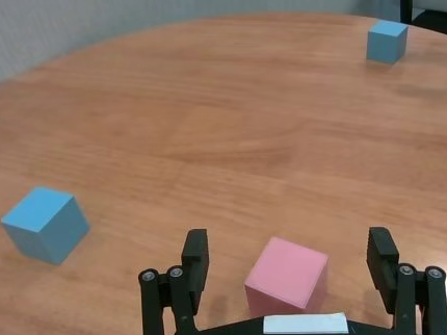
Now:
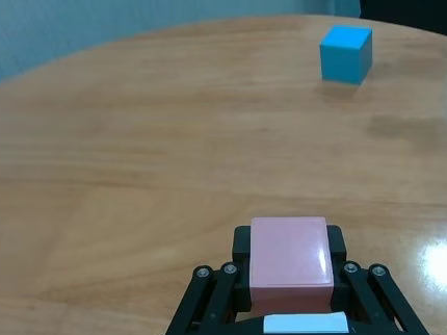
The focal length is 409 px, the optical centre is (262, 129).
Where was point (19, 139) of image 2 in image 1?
[137, 73]
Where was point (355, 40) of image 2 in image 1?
[394, 30]
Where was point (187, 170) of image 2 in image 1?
[264, 101]
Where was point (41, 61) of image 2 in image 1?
[141, 28]
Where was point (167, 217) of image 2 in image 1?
[251, 125]
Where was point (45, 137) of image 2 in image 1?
[157, 74]
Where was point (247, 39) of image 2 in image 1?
[310, 27]
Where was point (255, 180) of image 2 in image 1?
[312, 111]
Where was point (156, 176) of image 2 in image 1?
[242, 103]
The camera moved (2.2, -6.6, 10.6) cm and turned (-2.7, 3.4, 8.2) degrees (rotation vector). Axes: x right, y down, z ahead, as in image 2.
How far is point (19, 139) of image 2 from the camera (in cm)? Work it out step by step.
Match in image 1: (137, 73)
Lens distortion: small
Without the rotation = (137, 73) rotated by (2.7, -3.4, -8.2) degrees = (101, 73)
Shift in x = 101 - 19 = 82 px
Pixels from centre = 101 - 262 = -161 px
Depth = (focal length * move right - pixels from centre * move ahead) / shift = (409 * 2.2 - (-161) * 10.6) / 82 = (899.8 - (-1706.6)) / 82 = 2606.4 / 82 = 31.8 cm
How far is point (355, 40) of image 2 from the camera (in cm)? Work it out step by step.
Match in image 1: (394, 30)
Lens distortion: small
Without the rotation = (394, 30) rotated by (2.7, -3.4, -8.2) degrees = (353, -5)
Shift in y = -5 - 40 = -45 px
Pixels from centre = -5 - 129 = -134 px
Depth = (focal length * move down - pixels from centre * move ahead) / shift = (409 * (-6.6) - (-134) * 10.6) / (-45) = (-2699.4 - (-1420.4)) / (-45) = -1279 / (-45) = 28.4 cm
